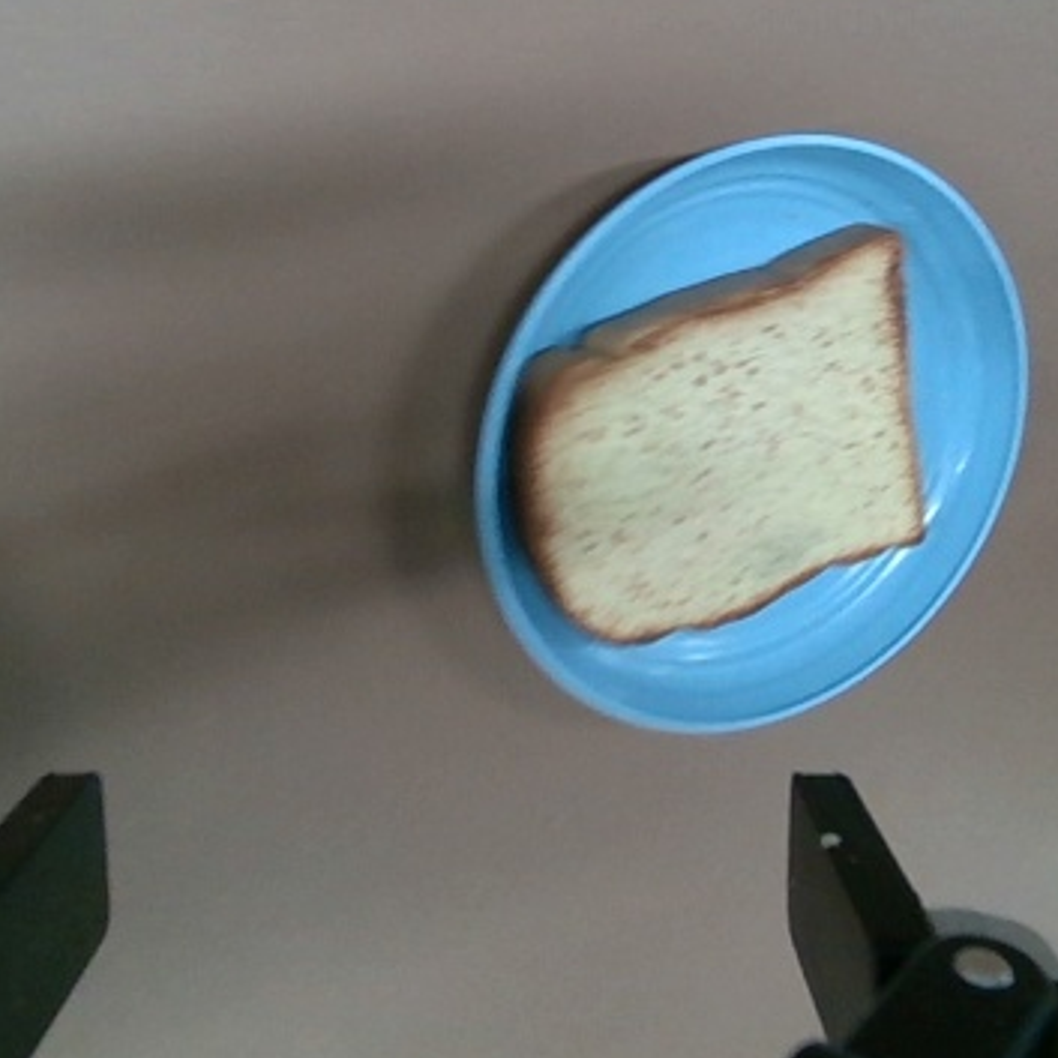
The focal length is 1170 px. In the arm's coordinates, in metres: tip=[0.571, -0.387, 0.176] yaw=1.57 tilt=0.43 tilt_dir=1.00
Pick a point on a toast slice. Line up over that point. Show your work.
Toast slice: at (717, 451)
Spot straight below the gripper: (252, 394)
Gap right in the image ≈ 0.136 m
Gap up in the image ≈ -0.031 m
Image right, in the arm's axes = (cos(yaw), sin(yaw)) = (cos(1.57), sin(1.57)) = (0.001, 1.000)
Image up, in the arm's axes = (-sin(yaw), cos(yaw)) = (-1.000, 0.001)
Move = gap right × image right + gap up × image up = 0.136 × (0.001, 1.000) + (-0.031) × (-1.000, 0.001) = (0.031, 0.136) m
Target = tip + move = (0.571, -0.387) + (0.031, 0.136) = (0.602, -0.251) m
Distance to move = √(0.031² + 0.136²) = 0.139 m
Lined up to begin with (within 0.02 m)? 0.139 ≥ 0.02, so no
